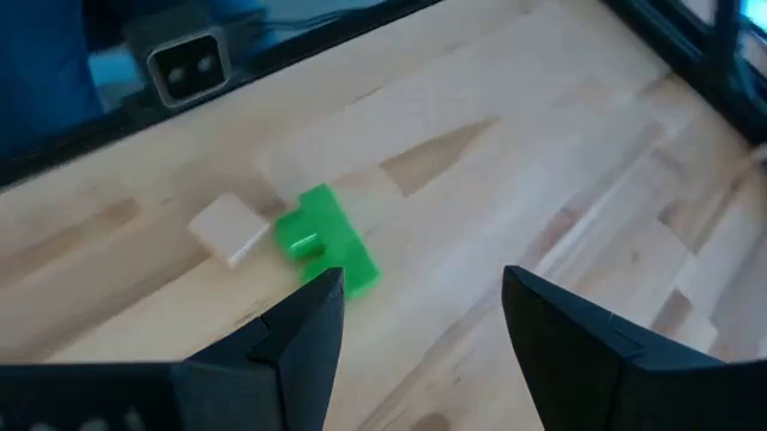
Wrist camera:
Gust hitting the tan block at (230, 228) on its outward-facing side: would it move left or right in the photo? right
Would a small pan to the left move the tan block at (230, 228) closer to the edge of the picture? no
